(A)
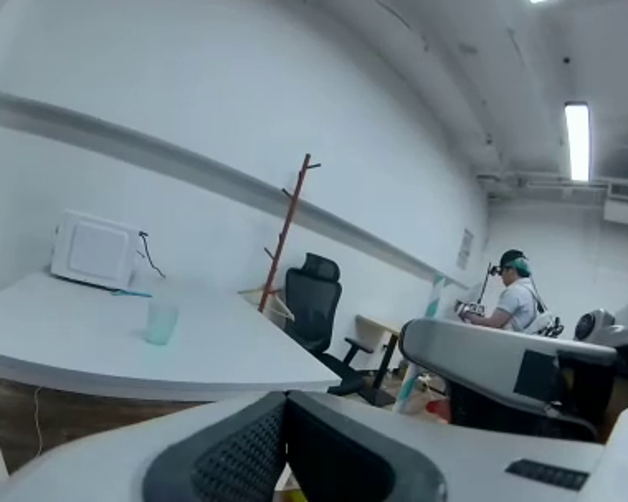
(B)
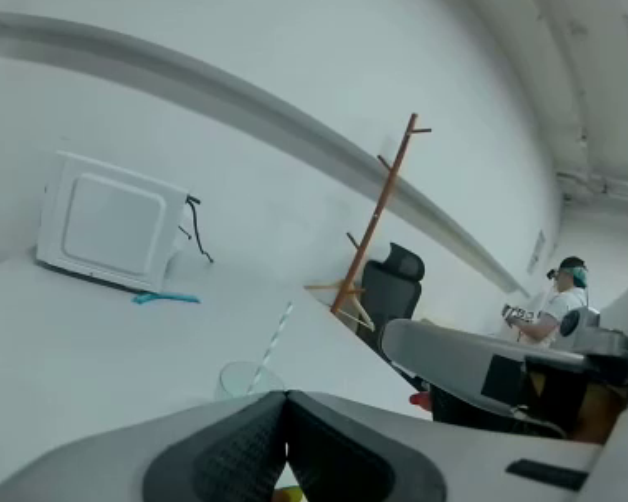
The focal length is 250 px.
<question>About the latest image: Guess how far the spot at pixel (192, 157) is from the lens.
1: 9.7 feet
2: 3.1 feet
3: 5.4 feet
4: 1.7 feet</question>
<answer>2: 3.1 feet</answer>
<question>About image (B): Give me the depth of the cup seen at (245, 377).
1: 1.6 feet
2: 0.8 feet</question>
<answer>2: 0.8 feet</answer>
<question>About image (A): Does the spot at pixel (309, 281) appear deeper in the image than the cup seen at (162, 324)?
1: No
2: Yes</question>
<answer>2: Yes</answer>
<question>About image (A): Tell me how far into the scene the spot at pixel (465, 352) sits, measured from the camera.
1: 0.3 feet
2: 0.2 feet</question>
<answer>1: 0.3 feet</answer>
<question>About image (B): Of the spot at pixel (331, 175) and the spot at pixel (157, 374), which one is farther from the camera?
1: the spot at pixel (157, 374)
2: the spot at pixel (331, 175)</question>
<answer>2: the spot at pixel (331, 175)</answer>
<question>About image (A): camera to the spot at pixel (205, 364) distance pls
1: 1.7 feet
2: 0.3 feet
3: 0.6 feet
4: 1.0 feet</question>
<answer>1: 1.7 feet</answer>
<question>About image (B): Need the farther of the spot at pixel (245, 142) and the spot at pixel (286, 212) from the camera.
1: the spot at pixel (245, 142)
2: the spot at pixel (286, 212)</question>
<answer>2: the spot at pixel (286, 212)</answer>
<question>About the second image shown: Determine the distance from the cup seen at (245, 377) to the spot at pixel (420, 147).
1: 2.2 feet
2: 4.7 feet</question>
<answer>2: 4.7 feet</answer>
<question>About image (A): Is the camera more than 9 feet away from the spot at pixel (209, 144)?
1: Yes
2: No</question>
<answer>2: No</answer>
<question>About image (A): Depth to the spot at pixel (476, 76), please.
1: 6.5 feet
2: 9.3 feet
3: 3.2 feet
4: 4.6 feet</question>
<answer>1: 6.5 feet</answer>
